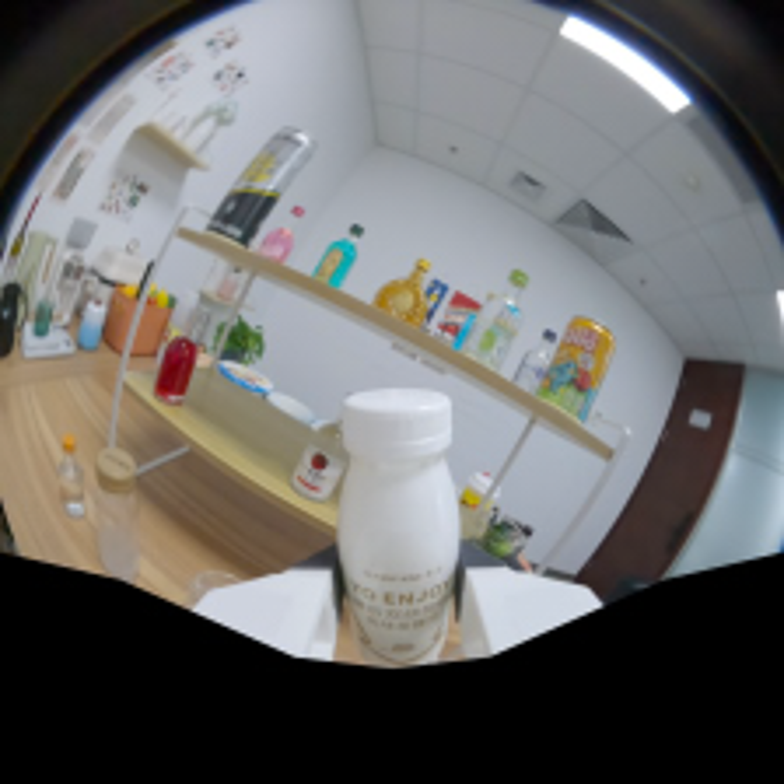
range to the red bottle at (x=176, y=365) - 24.5 cm
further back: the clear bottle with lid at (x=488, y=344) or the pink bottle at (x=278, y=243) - the pink bottle
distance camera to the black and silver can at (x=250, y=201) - 22.3 cm
